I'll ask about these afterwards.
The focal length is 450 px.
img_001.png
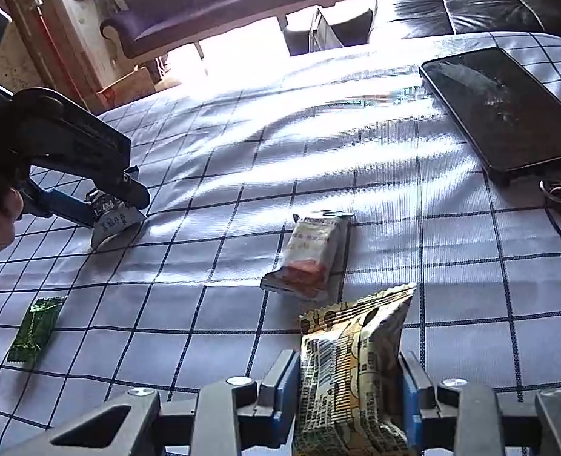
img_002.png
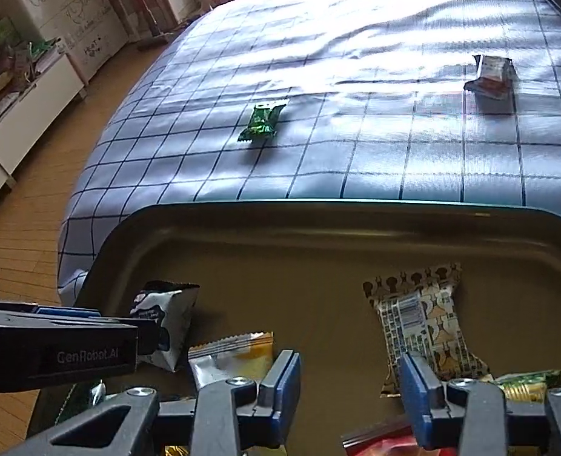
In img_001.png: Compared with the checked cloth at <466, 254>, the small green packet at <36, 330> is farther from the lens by 2.1 inches.
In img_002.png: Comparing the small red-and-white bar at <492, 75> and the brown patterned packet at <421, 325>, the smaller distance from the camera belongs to the brown patterned packet.
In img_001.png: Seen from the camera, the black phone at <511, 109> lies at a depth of 10.6 inches.
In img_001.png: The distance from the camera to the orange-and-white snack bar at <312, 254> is 9.1 inches.
